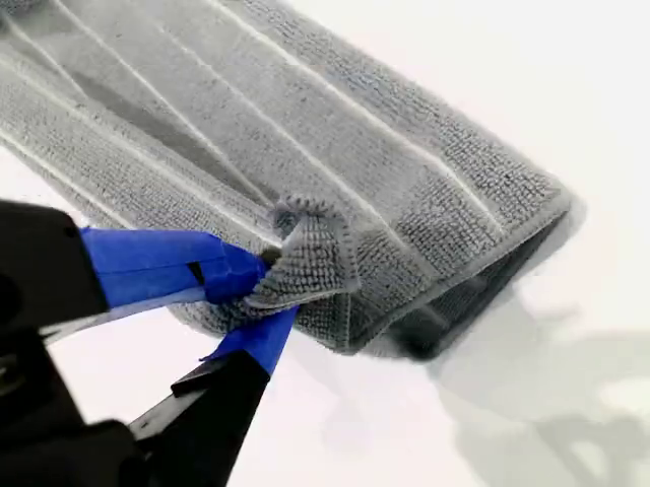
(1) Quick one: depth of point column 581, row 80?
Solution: Around 138 mm
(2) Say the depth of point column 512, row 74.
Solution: Around 148 mm
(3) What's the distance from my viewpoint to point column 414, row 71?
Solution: Around 164 mm
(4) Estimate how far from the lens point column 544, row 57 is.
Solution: Around 142 mm
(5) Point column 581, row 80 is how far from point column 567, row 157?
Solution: Around 23 mm
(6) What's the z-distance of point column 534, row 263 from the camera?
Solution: Around 156 mm
